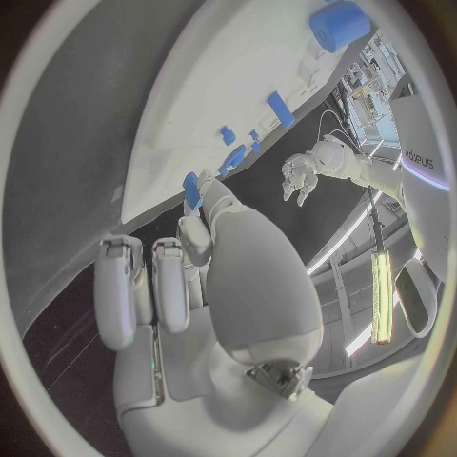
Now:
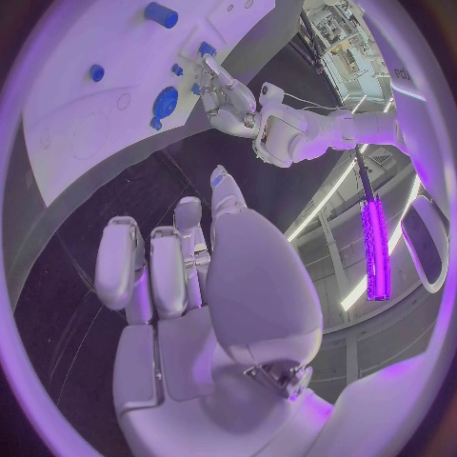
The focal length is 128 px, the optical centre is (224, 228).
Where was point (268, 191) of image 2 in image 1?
[287, 232]
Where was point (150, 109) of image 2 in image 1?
[224, 160]
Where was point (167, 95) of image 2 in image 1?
[239, 151]
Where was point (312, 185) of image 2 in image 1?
[328, 231]
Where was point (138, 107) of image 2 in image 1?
[218, 156]
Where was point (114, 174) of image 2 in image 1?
[176, 203]
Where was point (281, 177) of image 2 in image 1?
[300, 221]
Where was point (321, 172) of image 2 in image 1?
[337, 219]
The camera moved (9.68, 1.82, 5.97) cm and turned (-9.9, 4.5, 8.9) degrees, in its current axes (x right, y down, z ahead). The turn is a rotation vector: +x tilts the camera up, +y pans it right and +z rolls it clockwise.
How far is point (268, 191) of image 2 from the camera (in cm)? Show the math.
Same point in image 1: (287, 232)
Lens distortion: too large to triangulate
Depth by eye ≈ 121.3 cm
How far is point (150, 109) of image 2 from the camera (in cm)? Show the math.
Same point in image 1: (224, 160)
Lens distortion: too large to triangulate
Depth by eye ≈ 18.3 cm
